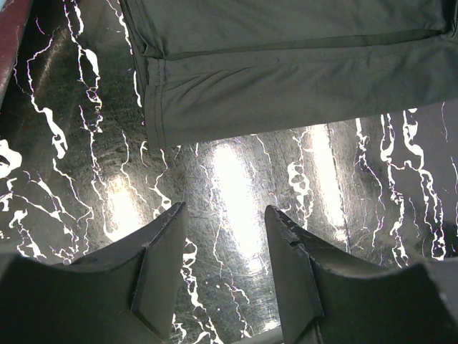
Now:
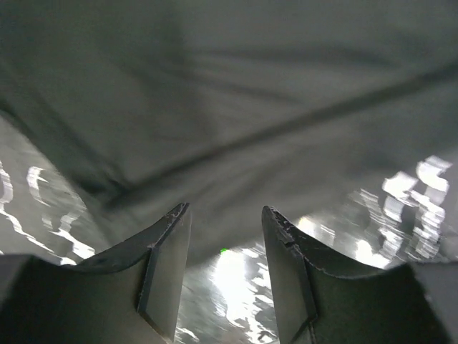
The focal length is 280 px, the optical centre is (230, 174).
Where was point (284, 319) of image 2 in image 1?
on the gripper
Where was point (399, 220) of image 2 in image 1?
[394, 182]
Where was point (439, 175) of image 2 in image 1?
[411, 142]
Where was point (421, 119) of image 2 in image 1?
[377, 99]
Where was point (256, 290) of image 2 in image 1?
hidden
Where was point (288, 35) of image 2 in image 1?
[274, 57]
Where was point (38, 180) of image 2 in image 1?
[143, 149]
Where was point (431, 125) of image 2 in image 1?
[386, 103]
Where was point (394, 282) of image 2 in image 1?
on the gripper
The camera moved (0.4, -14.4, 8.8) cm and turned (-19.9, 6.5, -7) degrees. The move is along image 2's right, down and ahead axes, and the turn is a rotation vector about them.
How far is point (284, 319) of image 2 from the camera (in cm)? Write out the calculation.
Match in image 1: it moves with the camera, so can't triangulate
Estimated depth ≈ 9.4 cm
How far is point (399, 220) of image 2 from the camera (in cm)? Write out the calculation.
Match in image 1: (394, 182)
Lens distortion: small
With the camera's turn undone = (394, 182) rotated by (19.9, -6.5, 7) degrees = (363, 103)
Shift in y = 103 − 220 = -117 px
Pixels from centre = 103 − 174 = -71 px
Depth = (focal length × move down − pixels from centre × move ahead) / shift = (280 × (-14.4) − (-71) × 8.8) / (-117) = (-4032 − (-624.8)) / (-117) = -3407.2 / (-117) = 29.1 cm
